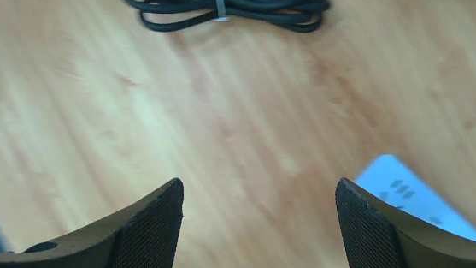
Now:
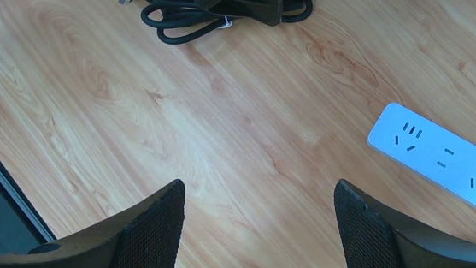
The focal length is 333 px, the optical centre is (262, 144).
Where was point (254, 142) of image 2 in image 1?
[228, 159]
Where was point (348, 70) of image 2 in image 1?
[347, 102]
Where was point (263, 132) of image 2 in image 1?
[240, 150]
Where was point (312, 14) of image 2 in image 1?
[321, 28]
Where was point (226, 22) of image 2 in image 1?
[223, 16]
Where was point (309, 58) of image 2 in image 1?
[307, 78]
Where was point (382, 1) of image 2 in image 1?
[402, 31]
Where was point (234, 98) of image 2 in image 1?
[215, 105]
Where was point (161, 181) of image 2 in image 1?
[117, 178]
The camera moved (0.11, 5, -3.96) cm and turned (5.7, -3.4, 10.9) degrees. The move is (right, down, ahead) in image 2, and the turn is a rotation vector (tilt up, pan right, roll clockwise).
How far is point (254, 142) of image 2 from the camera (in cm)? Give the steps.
In image 1: (228, 159)
Lens distortion: small
Without the rotation = (228, 159) rotated by (-5.7, 3.4, -10.9) degrees = (254, 196)
Shift in y = 196 − 142 = 54 px
Pixels from centre = 196 − 144 = 52 px
Depth = (focal length × move down − pixels from centre × move ahead) / shift = (333 × 5 − 52 × (-3.96)) / 54 = (1665 − (-205.92)) / 54 = 1870.92 / 54 = 34.6 cm
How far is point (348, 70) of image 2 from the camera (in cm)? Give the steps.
In image 1: (347, 102)
Lens distortion: small
Without the rotation = (347, 102) rotated by (-5.7, 3.4, -10.9) degrees = (361, 117)
Shift in y = 117 − 70 = 47 px
Pixels from centre = 117 − 144 = -27 px
Depth = (focal length × move down − pixels from centre × move ahead) / shift = (333 × 5 − (-27) × (-3.96)) / 47 = (1665 − 106.92) / 47 = 1558.08 / 47 = 33.2 cm
